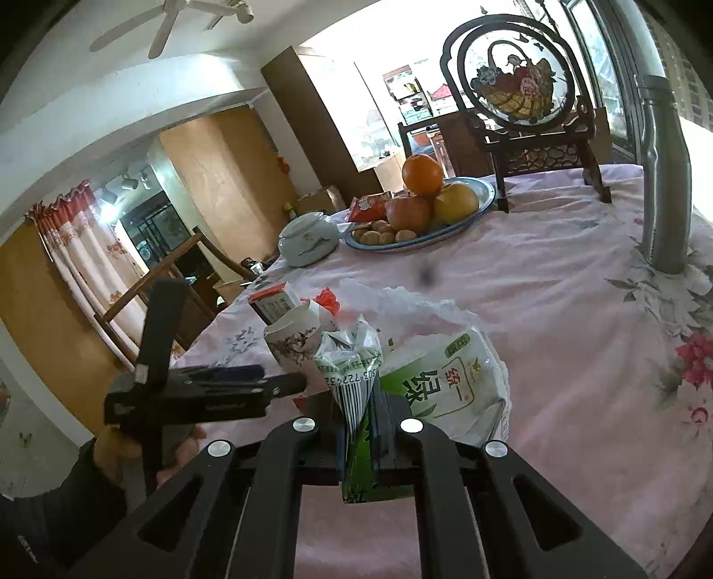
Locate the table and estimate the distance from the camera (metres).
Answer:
(557,276), 0.237 metres

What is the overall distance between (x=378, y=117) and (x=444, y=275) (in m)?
3.222

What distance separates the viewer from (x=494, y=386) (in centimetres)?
12.4

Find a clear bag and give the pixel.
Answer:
(450, 379)

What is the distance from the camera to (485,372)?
0.411ft

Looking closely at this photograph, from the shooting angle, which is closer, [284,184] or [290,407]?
[290,407]

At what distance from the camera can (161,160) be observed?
148.9 centimetres

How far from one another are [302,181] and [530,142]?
242.7cm

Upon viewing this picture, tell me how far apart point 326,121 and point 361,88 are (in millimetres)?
1082

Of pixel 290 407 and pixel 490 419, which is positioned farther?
pixel 290 407

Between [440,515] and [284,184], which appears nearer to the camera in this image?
[440,515]

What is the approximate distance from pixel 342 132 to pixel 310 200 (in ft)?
2.256

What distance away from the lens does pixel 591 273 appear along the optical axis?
0.212 metres

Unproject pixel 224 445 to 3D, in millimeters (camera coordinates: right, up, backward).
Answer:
(-39, -42, -66)

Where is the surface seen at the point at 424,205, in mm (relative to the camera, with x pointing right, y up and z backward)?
(113, 163, -429)

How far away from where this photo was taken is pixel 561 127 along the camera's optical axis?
30.0 cm

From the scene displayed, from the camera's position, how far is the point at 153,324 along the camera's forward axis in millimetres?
149

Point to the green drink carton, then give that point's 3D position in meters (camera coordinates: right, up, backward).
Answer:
[357,392], at (0.000, -0.031, -0.092)

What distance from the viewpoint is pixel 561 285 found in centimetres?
22.5

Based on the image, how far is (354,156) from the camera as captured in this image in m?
2.175
